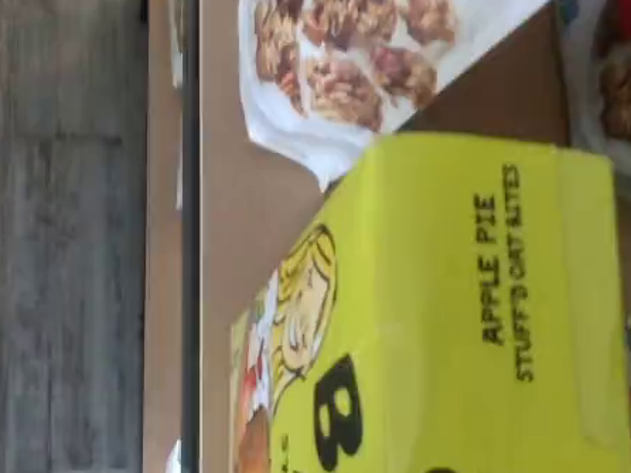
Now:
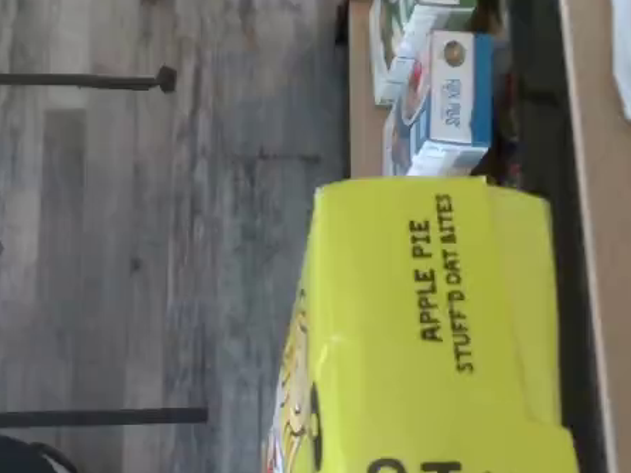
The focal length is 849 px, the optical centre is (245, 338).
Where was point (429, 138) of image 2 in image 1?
hidden
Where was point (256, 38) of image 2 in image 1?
[56, 10]
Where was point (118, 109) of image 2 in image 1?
out of view
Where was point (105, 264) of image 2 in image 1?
out of view
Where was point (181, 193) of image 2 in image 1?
out of view
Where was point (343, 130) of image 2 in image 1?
[145, 113]
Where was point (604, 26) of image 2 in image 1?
[239, 35]
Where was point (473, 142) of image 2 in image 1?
hidden
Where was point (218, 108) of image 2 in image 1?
[12, 82]
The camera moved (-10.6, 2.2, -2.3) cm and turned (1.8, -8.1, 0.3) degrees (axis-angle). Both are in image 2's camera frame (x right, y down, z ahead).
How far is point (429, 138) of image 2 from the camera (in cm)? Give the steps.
Same point in image 1: hidden, so can't triangulate
Estimated depth ≈ 84.9 cm
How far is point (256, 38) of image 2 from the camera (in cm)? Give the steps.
Same point in image 1: (56, 10)
Lens distortion: small
With the camera's turn undone = (56, 10) rotated by (-1.8, 8.1, -0.3) degrees = (179, 47)
Disparity in x = 179 − 256 = -77 px
Pixels from centre = 179 − 245 = -66 px
Depth = (focal length × move right − pixels from centre × move ahead) ÷ disparity = (849 × (-10.6) − (-66) × (-2.3)) ÷ (-77) = (-8999.4 − 151.8) ÷ (-77) = -9151.2 ÷ (-77) = 118.8 cm
